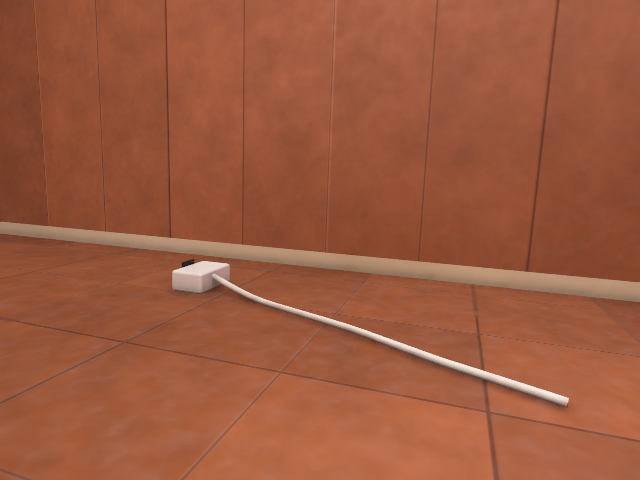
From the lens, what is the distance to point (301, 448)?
1.761ft

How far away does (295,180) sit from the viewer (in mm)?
1553

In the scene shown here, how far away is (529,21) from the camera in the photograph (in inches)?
49.33

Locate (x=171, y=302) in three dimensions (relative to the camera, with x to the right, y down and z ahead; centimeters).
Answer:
(-38.9, 16.4, 110.3)

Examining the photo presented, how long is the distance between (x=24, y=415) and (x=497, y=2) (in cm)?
151.6

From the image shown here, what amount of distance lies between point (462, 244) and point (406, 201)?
0.234 m

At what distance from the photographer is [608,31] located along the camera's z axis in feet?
3.925

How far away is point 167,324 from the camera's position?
94.6 cm

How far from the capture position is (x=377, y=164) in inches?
57.14

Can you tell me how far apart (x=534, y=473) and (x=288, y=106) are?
4.348 ft

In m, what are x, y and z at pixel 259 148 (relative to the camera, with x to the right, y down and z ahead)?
(-0.227, -0.344, 1.581)

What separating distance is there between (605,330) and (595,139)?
57.9 centimetres

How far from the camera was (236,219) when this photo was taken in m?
1.652

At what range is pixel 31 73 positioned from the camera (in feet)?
6.148

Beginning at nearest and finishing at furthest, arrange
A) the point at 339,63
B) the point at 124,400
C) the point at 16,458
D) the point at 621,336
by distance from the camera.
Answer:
the point at 16,458
the point at 124,400
the point at 621,336
the point at 339,63

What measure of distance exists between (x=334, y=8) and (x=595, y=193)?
3.356 ft

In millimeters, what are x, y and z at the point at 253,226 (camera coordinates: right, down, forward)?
(-258, -52, 1633)

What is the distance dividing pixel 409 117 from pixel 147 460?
1226mm

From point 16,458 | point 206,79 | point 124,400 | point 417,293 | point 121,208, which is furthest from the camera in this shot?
point 121,208

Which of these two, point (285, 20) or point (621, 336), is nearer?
point (621, 336)

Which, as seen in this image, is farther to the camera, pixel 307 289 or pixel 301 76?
pixel 301 76

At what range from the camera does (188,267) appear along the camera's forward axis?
124.2cm
